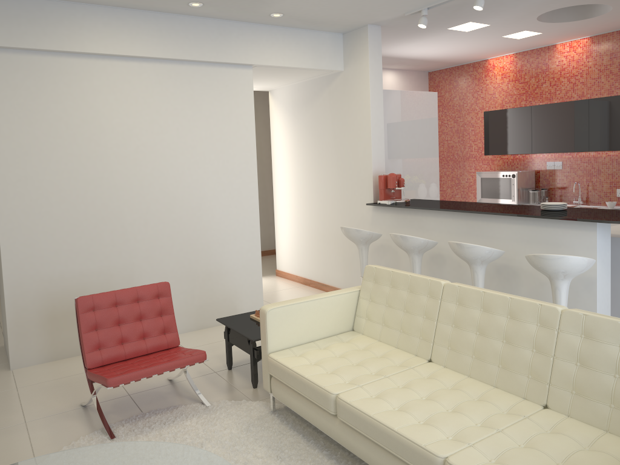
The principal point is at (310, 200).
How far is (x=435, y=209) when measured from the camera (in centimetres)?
514

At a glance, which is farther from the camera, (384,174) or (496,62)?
(496,62)

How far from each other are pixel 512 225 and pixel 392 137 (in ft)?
7.30

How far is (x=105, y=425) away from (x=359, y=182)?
3.76 meters

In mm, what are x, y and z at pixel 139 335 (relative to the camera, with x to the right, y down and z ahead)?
(-1263, 999, 3971)

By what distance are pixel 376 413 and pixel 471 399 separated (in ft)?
1.71

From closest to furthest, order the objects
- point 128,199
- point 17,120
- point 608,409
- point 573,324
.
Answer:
point 608,409
point 573,324
point 17,120
point 128,199

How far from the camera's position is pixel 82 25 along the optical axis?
4.78 m

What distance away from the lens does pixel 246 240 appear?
19.2 feet

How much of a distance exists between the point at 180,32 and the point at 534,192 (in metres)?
5.10

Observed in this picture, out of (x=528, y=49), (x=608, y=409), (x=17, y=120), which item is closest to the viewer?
(x=608, y=409)

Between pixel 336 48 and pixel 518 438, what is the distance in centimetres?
485

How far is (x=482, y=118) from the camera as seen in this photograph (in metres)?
8.51

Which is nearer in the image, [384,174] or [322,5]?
[322,5]

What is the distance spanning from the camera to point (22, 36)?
4.53 meters

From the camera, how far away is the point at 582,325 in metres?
2.59

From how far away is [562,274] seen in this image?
3.70m

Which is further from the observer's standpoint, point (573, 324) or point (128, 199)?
point (128, 199)

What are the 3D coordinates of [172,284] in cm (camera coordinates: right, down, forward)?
(-139, 84, 541)

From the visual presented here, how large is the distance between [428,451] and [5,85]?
4340 mm

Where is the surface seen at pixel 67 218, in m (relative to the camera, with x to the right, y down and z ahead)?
(-2.20, 0.16, 4.86)

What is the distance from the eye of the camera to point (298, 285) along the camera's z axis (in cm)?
743

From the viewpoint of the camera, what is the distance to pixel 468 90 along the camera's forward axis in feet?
28.5
